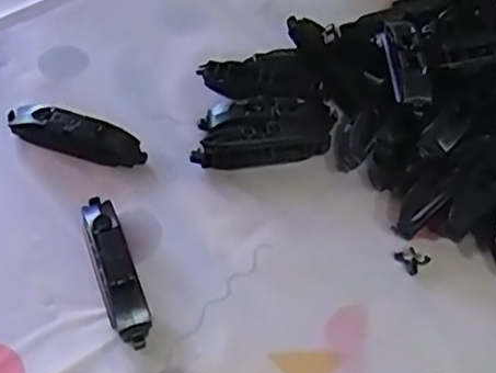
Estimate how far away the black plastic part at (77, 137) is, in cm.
38.5
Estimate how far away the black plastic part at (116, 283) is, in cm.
33.5
